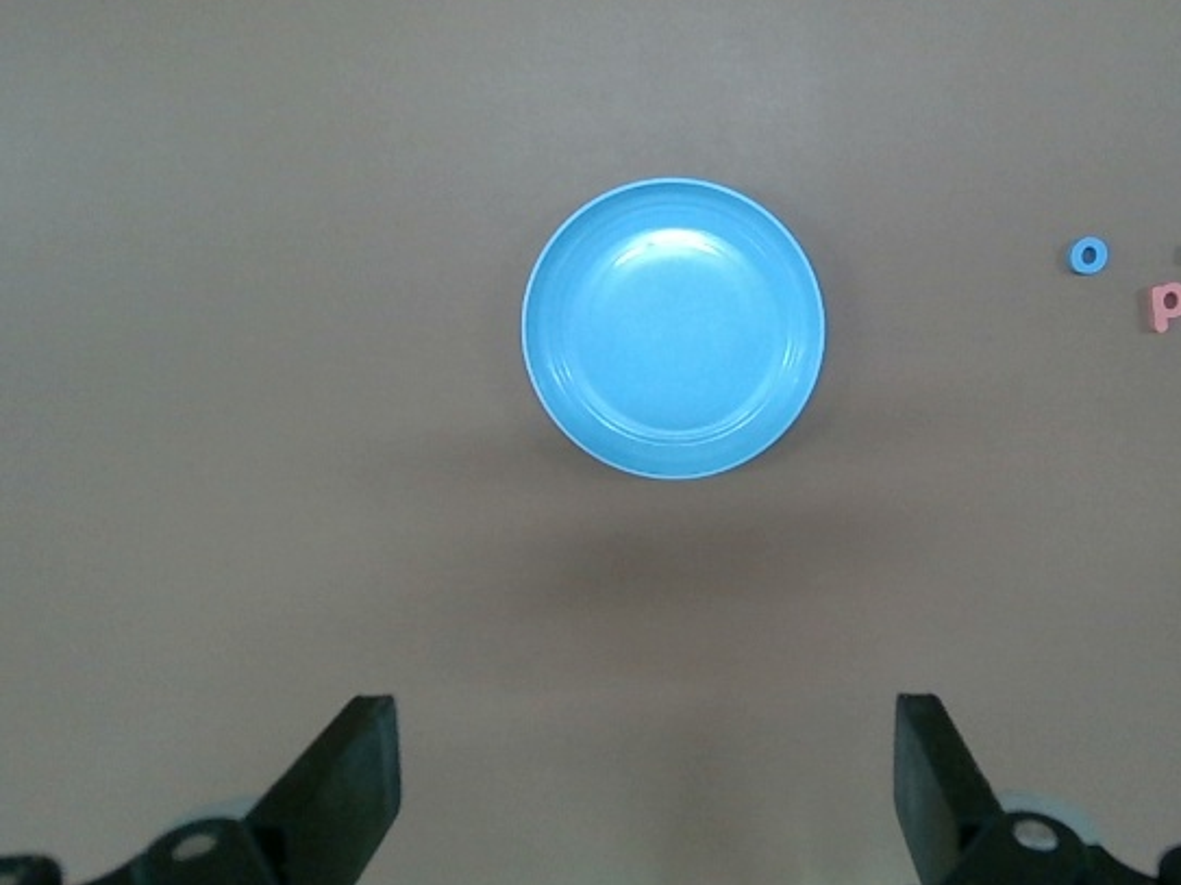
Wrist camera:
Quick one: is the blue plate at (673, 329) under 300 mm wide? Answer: yes
